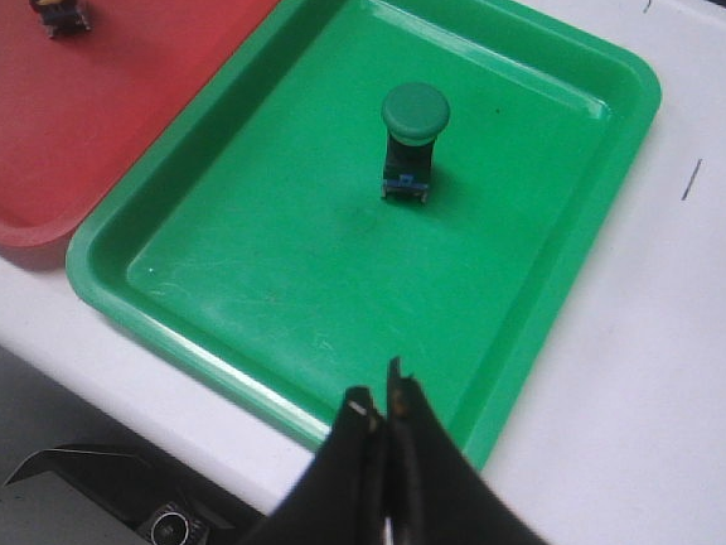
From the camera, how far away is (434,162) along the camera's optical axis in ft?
1.37

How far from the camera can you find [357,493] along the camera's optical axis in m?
0.08

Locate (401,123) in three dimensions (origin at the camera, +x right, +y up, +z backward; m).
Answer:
(0.021, 0.081, -0.337)

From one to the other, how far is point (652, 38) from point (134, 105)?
1.253 ft

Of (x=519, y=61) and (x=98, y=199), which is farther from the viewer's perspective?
(x=519, y=61)

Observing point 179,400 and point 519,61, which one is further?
point 519,61

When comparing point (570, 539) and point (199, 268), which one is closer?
point (570, 539)

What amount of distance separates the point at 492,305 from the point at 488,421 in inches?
3.18

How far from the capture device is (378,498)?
85 mm

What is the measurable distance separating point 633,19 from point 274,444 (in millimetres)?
408

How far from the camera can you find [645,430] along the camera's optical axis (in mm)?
348

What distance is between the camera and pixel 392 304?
374 mm

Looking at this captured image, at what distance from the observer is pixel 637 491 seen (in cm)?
33.5

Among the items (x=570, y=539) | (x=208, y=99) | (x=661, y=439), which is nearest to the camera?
(x=570, y=539)

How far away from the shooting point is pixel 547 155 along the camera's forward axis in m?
0.42

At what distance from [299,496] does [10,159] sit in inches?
16.00

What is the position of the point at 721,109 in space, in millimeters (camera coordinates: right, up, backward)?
(256, 117, -442)

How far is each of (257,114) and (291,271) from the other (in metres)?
0.12

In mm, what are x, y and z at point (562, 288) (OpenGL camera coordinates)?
(114, -9, -353)

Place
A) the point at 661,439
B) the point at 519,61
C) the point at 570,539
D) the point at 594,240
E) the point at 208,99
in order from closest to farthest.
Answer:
the point at 570,539
the point at 661,439
the point at 594,240
the point at 208,99
the point at 519,61

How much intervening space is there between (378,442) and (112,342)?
30.4 cm

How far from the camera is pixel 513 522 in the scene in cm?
7.1

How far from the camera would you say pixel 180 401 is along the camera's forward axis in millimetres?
346
